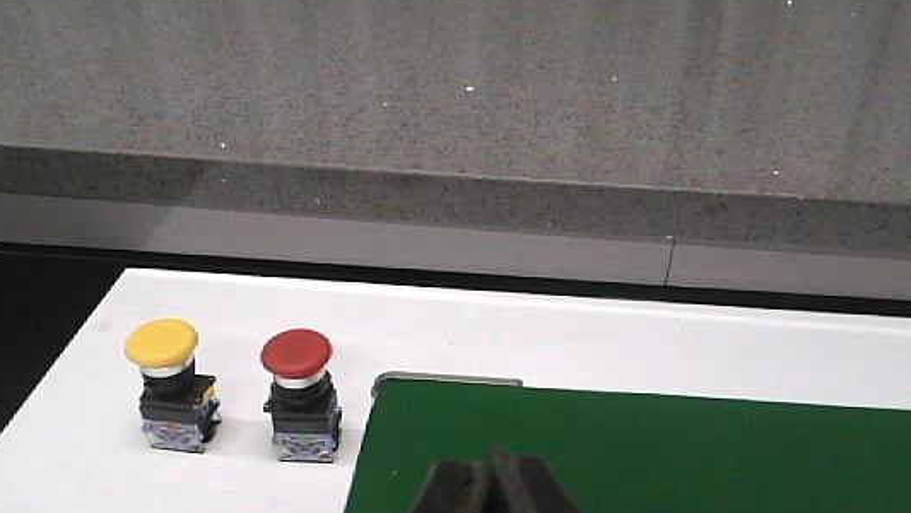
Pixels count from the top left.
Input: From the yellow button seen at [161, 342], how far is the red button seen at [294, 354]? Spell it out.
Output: Eight centimetres.
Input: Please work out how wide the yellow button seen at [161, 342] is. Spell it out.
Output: Four centimetres.
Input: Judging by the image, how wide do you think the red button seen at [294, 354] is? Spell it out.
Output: Four centimetres.
